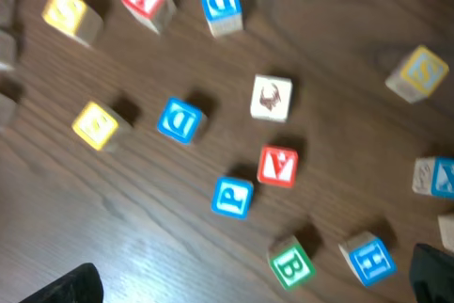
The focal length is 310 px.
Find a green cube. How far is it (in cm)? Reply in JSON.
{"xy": [291, 266], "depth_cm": 25.3}
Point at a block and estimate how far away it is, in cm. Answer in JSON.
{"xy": [414, 79], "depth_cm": 24.5}
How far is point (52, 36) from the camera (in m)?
0.289
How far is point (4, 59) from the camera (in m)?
0.277
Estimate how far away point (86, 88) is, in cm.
28.9
